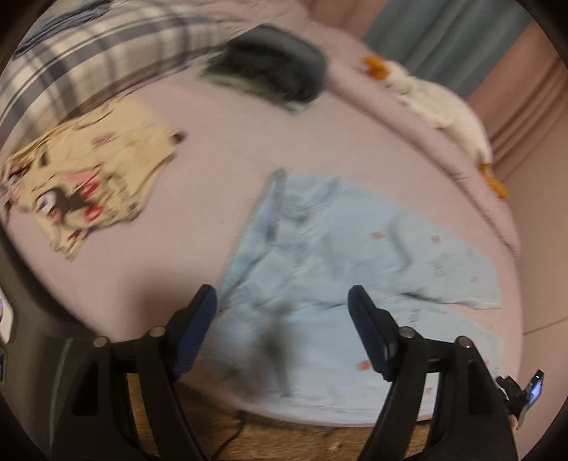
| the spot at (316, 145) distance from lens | 345 mm |
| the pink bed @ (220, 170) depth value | 253 mm |
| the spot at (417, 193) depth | 402 mm |
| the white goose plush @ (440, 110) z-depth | 549 mm |
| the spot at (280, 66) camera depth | 305 mm |
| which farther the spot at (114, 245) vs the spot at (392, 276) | The spot at (392, 276) |
